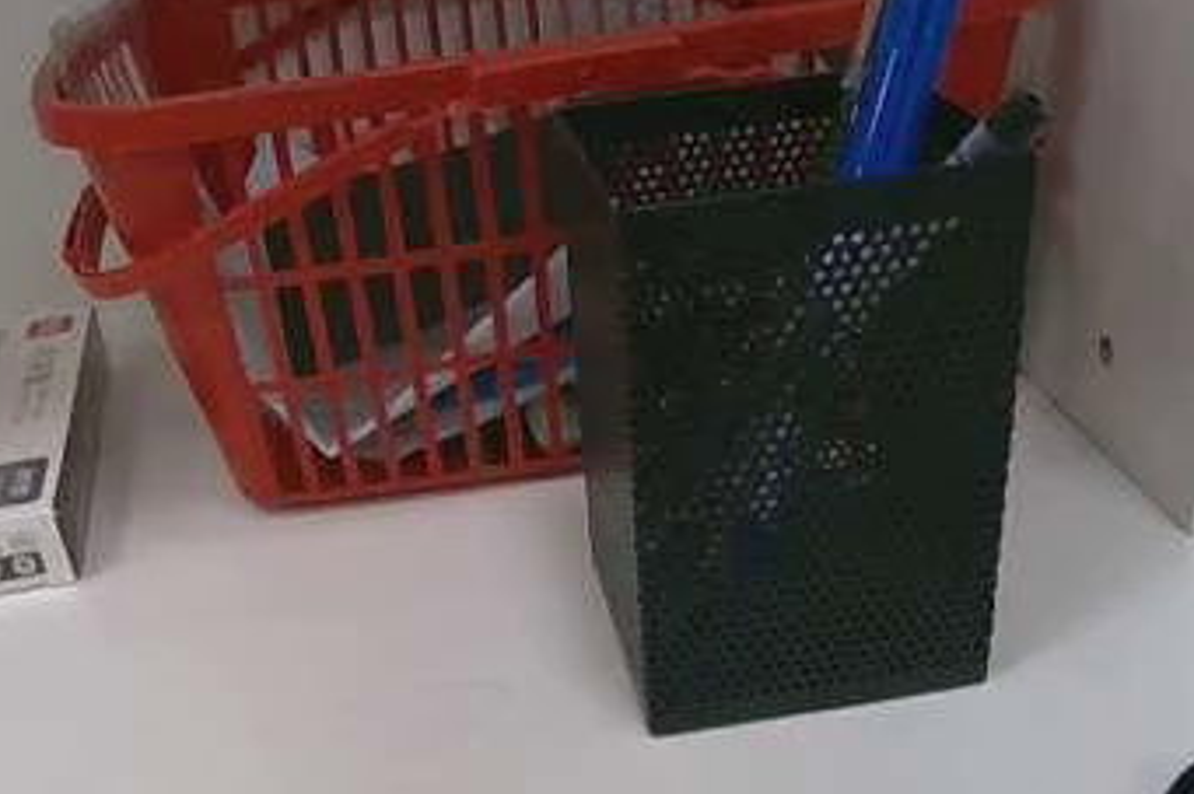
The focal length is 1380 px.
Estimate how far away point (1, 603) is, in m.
0.354
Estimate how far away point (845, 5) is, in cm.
29.8
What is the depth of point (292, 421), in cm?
35.3
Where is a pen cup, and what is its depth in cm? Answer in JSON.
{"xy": [793, 334], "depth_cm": 23.6}
